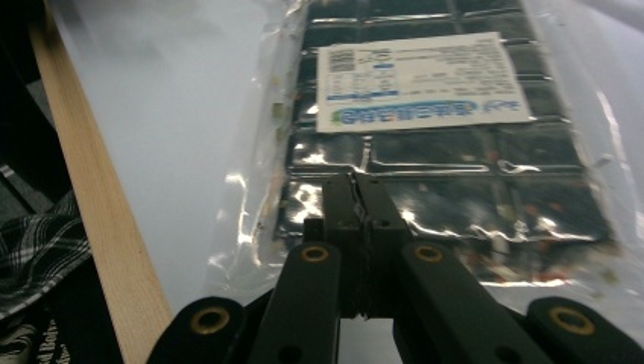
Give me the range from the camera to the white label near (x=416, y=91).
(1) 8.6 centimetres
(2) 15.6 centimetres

2

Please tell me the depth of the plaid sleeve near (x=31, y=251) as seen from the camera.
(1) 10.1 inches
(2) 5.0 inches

1

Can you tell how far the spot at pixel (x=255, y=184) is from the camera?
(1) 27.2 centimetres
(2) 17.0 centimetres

2

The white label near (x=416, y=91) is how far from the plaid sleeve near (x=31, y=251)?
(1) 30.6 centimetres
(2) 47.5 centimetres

1

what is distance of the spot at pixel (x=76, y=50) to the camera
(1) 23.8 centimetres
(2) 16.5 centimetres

1

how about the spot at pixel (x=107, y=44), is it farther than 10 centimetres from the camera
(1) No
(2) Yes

2

